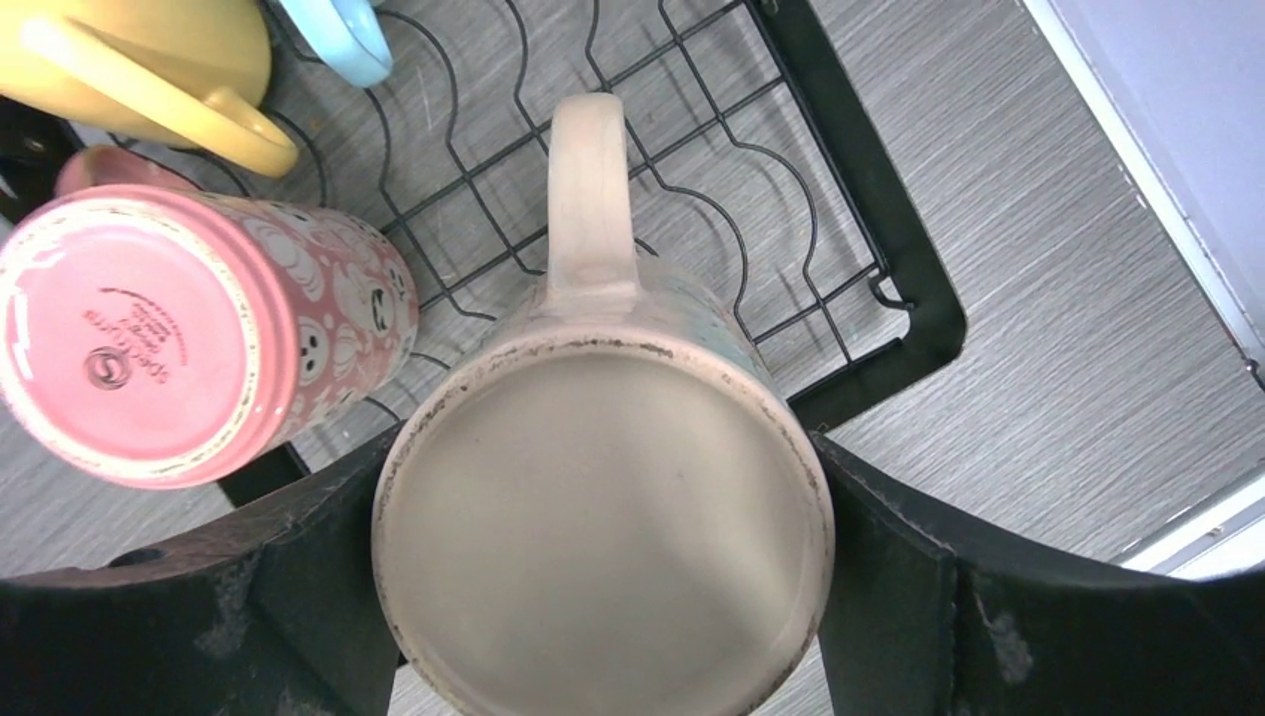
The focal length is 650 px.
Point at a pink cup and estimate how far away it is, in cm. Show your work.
Pixel: (208, 319)
Edges: (184, 485), (220, 196)
Size in pixels = sqrt((220 - 184)^2 + (485 - 196)^2) = 291 px
True size ≈ 8.2 cm
Depth = focal length * true size / size in pixels = 650 * 8.2 / 291 = 18.3 cm
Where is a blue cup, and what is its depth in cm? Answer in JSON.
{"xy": [340, 44], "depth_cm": 21.9}
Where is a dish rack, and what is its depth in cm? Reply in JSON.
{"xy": [770, 197], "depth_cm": 30.0}
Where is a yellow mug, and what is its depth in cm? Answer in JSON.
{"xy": [146, 67], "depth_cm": 21.0}
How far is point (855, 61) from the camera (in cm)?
29.0
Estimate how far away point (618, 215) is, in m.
0.132
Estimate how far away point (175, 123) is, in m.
0.211
